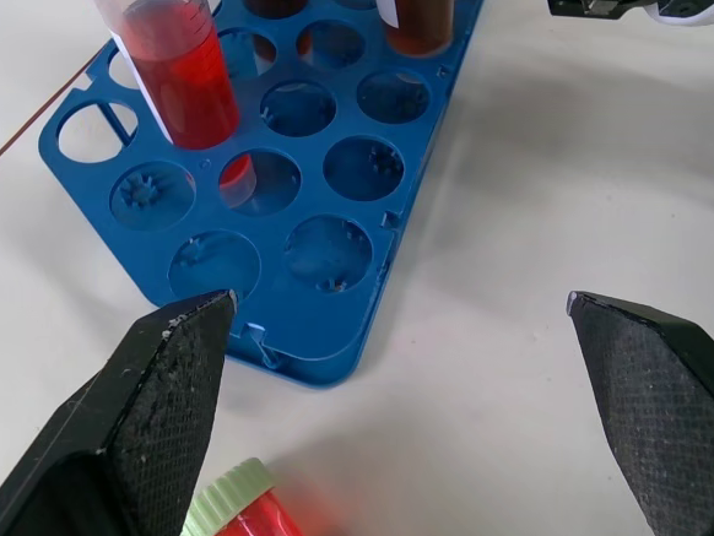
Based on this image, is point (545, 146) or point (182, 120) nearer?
point (182, 120)

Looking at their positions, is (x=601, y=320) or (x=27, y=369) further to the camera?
(x=27, y=369)

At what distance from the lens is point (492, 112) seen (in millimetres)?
235

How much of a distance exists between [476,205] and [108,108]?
15.5 cm

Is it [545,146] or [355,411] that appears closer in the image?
[355,411]

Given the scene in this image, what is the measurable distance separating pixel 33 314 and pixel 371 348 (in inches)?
5.36

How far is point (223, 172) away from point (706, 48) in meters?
0.261

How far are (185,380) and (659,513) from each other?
7.5 cm

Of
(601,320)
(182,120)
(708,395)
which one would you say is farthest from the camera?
(182,120)

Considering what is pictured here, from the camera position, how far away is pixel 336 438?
0.173 metres

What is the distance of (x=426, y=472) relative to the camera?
16.9 cm

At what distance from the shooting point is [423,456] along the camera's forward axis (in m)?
0.171

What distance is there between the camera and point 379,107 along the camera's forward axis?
0.194 meters

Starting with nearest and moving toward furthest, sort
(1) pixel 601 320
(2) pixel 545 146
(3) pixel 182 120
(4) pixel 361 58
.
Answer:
1. (1) pixel 601 320
2. (3) pixel 182 120
3. (4) pixel 361 58
4. (2) pixel 545 146

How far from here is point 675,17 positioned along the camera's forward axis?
13.8 cm

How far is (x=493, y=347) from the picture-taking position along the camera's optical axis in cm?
18.7

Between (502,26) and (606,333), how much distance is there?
22.5 cm

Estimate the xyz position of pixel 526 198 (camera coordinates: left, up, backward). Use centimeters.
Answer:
(-7.6, 3.1, -21.6)

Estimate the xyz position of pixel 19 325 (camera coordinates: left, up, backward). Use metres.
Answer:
(0.135, -0.023, -0.191)

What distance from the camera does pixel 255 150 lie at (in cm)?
17.1

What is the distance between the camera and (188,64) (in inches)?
5.45

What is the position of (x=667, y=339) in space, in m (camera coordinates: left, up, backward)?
(-0.046, -0.010, -0.071)

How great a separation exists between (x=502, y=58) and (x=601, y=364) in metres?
0.207
